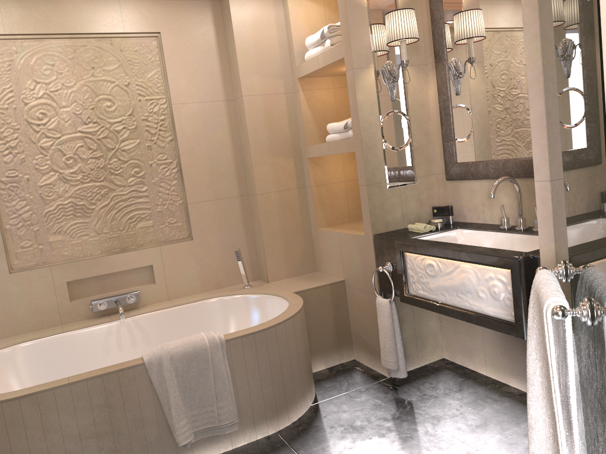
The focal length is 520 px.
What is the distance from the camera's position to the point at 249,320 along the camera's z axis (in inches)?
130

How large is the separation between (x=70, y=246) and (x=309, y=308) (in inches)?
58.6

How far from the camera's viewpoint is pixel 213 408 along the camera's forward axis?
7.89 ft

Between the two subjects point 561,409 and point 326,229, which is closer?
point 561,409

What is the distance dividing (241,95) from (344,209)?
3.41 feet

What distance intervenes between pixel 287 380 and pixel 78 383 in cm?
99

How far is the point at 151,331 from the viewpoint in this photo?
125 inches

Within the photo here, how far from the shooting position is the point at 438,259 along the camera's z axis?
245cm

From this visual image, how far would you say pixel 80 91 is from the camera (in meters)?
3.12

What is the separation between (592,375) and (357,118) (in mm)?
1876

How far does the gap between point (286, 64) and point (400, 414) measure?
2286 mm

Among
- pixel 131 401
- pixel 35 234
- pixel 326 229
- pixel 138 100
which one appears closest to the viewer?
pixel 131 401

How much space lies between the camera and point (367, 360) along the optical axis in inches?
129

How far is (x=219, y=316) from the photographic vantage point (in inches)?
131

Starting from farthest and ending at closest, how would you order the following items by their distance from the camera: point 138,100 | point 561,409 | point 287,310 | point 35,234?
point 138,100, point 35,234, point 287,310, point 561,409

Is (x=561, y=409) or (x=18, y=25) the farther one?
(x=18, y=25)

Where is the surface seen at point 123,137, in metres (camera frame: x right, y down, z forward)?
(-1.10, -0.55, 3.24)

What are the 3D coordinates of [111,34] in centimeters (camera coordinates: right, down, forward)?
(-115, -116, 317)

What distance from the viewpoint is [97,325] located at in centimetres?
307

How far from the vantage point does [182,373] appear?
2.34m

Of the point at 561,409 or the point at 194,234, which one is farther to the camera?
the point at 194,234

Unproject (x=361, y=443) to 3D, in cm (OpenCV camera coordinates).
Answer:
(27, 100, 242)

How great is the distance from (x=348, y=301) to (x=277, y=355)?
2.84ft
